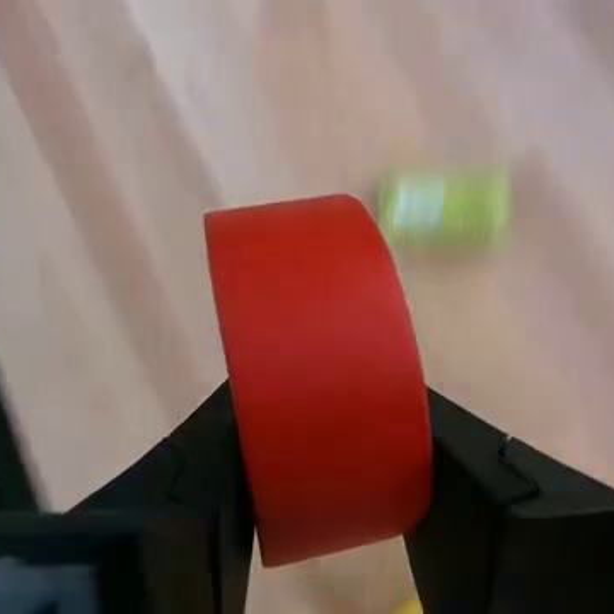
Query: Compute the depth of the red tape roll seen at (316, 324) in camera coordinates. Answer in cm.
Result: 7.3
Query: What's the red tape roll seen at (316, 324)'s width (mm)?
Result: 25
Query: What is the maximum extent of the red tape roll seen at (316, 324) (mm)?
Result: 53
